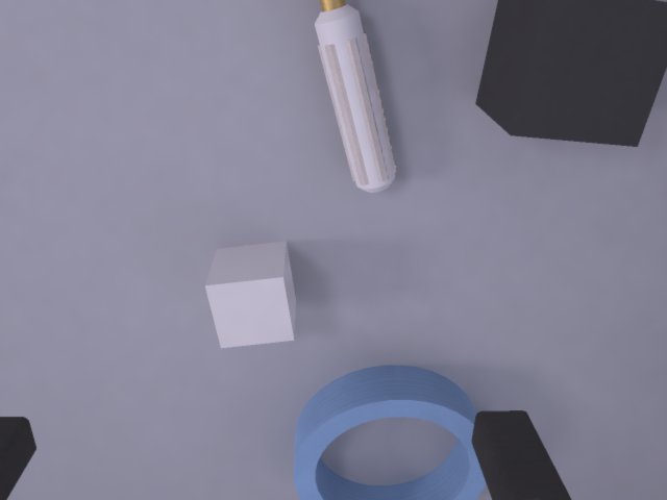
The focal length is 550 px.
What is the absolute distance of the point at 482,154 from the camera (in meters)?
0.221

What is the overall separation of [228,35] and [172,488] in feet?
0.785

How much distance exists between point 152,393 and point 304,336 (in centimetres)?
8.2

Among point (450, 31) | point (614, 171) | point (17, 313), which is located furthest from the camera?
point (17, 313)

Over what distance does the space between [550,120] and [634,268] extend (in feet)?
0.370

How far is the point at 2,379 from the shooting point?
0.265 m

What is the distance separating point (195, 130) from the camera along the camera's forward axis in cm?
21.2

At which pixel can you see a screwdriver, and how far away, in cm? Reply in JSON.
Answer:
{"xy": [354, 95], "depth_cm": 19.2}

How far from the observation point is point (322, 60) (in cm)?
19.3

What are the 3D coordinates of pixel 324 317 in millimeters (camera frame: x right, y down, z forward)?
(-4, 31, 255)

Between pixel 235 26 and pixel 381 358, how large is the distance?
161 mm

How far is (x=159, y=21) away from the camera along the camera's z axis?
0.634ft

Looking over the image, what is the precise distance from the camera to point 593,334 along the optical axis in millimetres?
265

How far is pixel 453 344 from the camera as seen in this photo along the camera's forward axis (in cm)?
26.5

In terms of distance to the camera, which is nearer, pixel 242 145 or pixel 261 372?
pixel 242 145

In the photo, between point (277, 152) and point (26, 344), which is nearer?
point (277, 152)

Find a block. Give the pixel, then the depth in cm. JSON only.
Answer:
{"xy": [252, 295], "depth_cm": 21.2}

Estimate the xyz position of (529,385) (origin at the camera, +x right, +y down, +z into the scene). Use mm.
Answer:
(99, 69, 279)

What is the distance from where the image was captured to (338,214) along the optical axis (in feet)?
0.756
